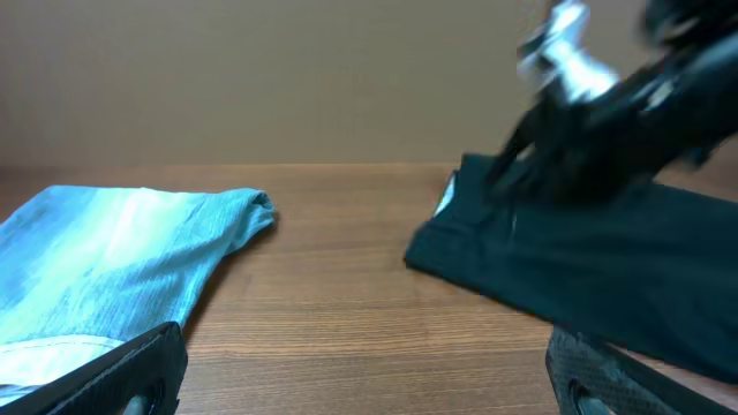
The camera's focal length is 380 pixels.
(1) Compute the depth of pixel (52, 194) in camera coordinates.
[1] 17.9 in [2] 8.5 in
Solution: 1
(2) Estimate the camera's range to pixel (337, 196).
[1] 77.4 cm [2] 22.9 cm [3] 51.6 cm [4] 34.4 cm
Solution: 3
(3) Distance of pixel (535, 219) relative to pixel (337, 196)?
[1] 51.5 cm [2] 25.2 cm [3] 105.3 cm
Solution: 2
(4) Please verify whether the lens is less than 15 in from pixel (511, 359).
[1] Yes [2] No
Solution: 1
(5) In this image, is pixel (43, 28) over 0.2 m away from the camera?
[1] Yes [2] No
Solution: 1
